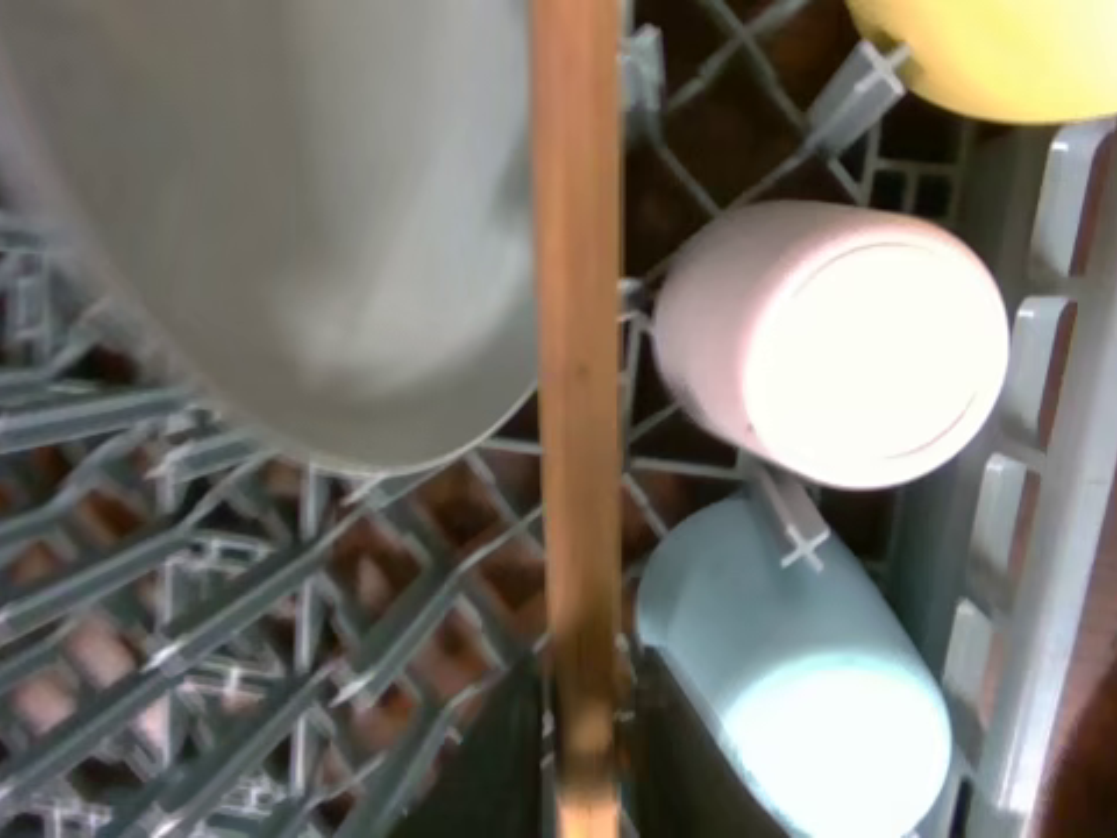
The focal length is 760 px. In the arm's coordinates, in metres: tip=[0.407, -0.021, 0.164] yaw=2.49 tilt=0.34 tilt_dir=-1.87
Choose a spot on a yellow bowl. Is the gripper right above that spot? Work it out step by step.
Yellow bowl: at (1015, 59)
Going straight down, the gripper lands at: (651, 455)
Offset right in the image ≈ 0.071 m
Offset up in the image ≈ 0.095 m
Image right, in the arm's axes = (cos(yaw), sin(yaw)) = (cos(2.49), sin(2.49)) = (-0.795, 0.606)
Image up, in the arm's axes = (-sin(yaw), cos(yaw)) = (-0.606, -0.795)
Move = offset right × image right + offset up × image up = 0.071 × (-0.795, 0.606) + 0.095 × (-0.606, -0.795) = (-0.114, -0.032) m
Goal = tip + move = (0.407, -0.021) + (-0.114, -0.032) = (0.293, -0.053) m
Length of the move = √((-0.114)² + (-0.032)²) = 0.118 m
Lined up (within 0.02 m)? 0.118 ≥ 0.02, so no
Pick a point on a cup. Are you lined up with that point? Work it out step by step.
Cup: at (829, 303)
Going straight down, the gripper lands at: (651, 455)
Offset right in the image ≈ 0.039 m
Offset up in the image ≈ 0.049 m
Image right, in the arm's axes = (cos(yaw), sin(yaw)) = (cos(2.49), sin(2.49)) = (-0.795, 0.606)
Image up, in the arm's axes = (-sin(yaw), cos(yaw)) = (-0.606, -0.795)
Move = offset right × image right + offset up × image up = 0.039 × (-0.795, 0.606) + 0.049 × (-0.606, -0.795) = (-0.061, -0.015) m
Goal = tip + move = (0.407, -0.021) + (-0.061, -0.015) = (0.346, -0.036) m
Length of the move = √((-0.061)² + (-0.015)²) = 0.063 m
Lined up (within 0.02 m)? 0.063 ≥ 0.02, so no
